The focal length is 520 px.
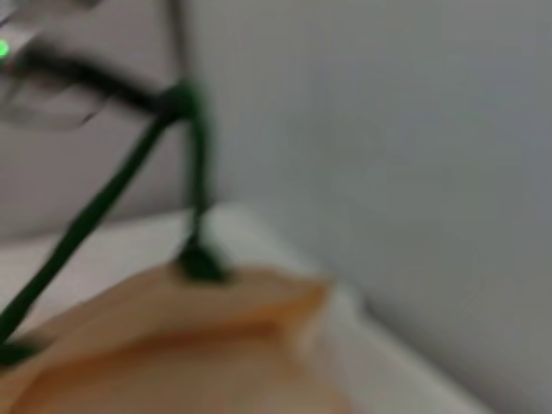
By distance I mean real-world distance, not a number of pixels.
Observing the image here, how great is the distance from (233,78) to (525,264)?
0.41 m

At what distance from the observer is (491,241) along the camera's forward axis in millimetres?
387

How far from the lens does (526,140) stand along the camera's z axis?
0.34 metres

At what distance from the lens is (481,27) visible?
353 mm

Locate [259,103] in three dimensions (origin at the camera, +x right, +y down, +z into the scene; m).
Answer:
(-0.026, -0.122, 0.607)

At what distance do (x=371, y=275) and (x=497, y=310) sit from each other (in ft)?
0.45

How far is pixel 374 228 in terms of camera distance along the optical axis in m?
0.49

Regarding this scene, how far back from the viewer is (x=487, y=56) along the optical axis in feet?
1.16

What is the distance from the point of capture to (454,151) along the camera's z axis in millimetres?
394

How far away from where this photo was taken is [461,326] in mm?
432

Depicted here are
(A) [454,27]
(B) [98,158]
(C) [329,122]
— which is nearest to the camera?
(A) [454,27]

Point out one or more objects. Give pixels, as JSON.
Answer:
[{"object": "handbag", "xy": [173, 346]}]

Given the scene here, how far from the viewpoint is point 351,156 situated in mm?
494

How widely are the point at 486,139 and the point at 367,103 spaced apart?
12.1 cm

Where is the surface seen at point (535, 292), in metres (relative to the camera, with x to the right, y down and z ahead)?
(0.176, 0.059, 0.366)

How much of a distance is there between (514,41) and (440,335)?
0.25m

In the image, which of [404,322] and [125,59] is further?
[125,59]

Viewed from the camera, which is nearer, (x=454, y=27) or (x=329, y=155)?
(x=454, y=27)
